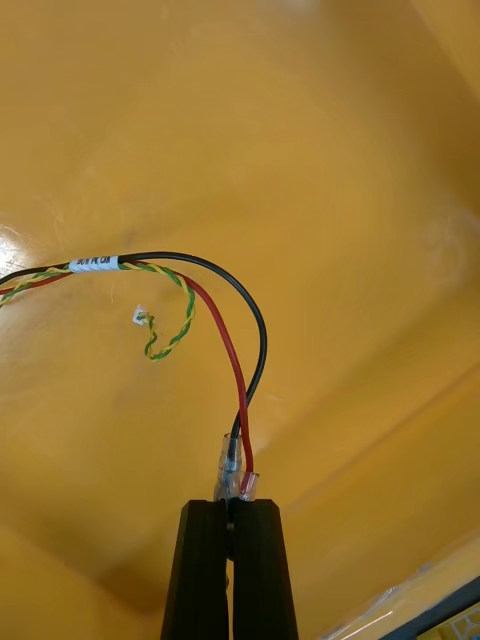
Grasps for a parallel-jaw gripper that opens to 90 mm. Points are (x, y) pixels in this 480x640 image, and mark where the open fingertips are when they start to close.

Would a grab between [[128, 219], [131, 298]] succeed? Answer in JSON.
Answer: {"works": true}

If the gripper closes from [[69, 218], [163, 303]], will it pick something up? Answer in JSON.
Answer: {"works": false, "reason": "slips"}

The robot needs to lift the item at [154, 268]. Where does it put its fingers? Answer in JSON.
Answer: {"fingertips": [[125, 222], [135, 298]]}

